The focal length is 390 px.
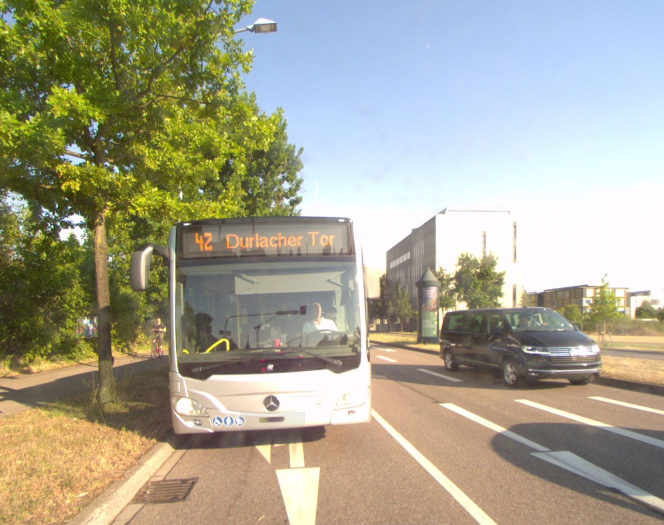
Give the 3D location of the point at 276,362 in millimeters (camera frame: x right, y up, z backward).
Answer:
(-625, -1127, -4230)

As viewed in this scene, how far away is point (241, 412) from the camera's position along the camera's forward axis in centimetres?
416

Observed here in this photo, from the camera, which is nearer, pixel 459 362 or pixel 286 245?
pixel 286 245

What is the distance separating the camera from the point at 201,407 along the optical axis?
4222mm

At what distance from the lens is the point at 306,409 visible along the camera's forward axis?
14.2ft

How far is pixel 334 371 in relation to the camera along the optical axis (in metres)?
4.53

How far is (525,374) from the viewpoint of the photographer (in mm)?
8318

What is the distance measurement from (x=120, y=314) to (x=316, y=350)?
16.8m

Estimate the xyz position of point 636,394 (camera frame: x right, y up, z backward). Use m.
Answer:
(6.53, -2.84, -8.27)

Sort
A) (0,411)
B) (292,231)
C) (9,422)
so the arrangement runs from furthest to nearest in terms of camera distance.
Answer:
(0,411)
(9,422)
(292,231)

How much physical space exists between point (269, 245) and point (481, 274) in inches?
1925

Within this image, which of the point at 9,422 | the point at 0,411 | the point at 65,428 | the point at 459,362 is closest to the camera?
the point at 65,428

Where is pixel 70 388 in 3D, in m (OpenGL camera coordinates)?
(-6.51, -3.10, -8.94)

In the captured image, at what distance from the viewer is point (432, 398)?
27.3 feet

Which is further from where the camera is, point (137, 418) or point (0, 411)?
point (0, 411)

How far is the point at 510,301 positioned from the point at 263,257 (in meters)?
83.8

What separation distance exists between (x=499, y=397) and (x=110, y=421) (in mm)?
7748

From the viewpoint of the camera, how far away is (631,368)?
11.6 metres

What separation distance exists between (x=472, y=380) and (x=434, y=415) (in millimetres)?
4746

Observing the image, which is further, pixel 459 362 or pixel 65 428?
pixel 459 362

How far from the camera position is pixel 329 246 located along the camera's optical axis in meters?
4.93

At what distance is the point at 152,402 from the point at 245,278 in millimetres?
3740

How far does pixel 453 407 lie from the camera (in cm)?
752
